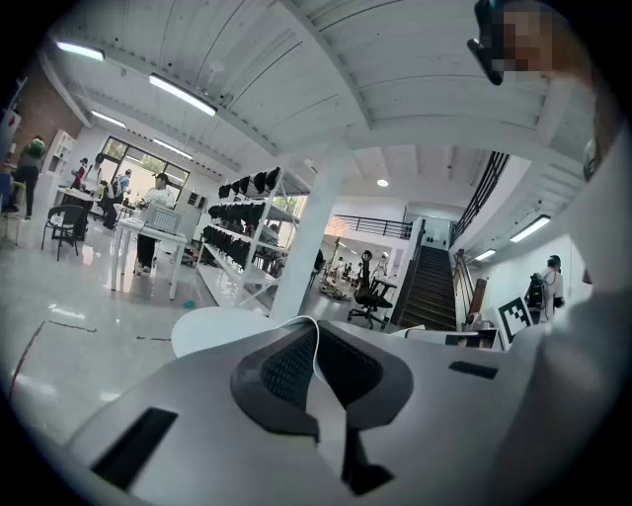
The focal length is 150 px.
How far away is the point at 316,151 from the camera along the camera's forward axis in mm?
2166

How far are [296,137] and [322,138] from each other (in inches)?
23.95

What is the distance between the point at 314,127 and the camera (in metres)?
1.959

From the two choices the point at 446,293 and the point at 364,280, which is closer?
the point at 364,280

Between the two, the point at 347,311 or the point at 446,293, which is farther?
the point at 446,293

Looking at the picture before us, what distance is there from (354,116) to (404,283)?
9.575 ft

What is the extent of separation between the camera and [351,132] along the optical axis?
5.612 feet

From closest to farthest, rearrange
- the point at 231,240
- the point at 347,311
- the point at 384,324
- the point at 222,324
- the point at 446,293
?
the point at 222,324 < the point at 231,240 < the point at 384,324 < the point at 347,311 < the point at 446,293

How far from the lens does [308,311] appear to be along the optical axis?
2.210 meters

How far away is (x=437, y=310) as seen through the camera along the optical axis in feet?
8.824

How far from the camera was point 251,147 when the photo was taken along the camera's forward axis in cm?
288.7

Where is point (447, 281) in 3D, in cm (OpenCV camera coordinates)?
(397.7, 93.4, 357.7)

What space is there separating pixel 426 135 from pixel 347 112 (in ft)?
3.374

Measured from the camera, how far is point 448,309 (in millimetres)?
2630

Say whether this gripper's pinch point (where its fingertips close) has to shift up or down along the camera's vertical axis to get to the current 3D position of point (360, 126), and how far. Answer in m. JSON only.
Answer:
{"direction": "up", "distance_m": 1.713}

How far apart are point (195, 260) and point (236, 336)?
3.482 meters

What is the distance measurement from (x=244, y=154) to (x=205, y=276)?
306.3 centimetres

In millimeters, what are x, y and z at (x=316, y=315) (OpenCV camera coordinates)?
(17, 990, 2141)

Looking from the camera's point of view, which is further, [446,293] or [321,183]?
[446,293]

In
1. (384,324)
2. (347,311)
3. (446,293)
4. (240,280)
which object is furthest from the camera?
(446,293)

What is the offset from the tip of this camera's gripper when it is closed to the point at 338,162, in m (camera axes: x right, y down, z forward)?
(0.287, -1.187, 1.648)

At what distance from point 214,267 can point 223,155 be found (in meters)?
3.131

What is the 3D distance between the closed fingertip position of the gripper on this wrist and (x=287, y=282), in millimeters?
1609

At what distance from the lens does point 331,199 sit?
1.759 meters

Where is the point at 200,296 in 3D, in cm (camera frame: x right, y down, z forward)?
(-167.0, 68.5, 181.9)

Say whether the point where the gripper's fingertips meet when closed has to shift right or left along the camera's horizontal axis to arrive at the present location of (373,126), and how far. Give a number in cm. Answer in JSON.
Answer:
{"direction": "right", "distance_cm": 74.1}

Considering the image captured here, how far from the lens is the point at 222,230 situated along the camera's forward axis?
6.560 ft
